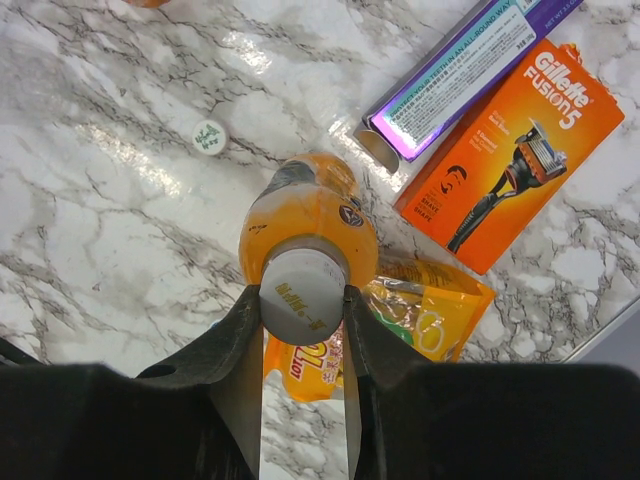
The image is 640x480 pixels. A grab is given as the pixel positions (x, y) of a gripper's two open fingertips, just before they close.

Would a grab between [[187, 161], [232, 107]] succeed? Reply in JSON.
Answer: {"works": true}

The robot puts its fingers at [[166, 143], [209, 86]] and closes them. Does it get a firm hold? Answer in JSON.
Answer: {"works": false, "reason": "misses"}

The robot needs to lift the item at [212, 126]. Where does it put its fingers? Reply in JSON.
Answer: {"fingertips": [[206, 107], [218, 165]]}

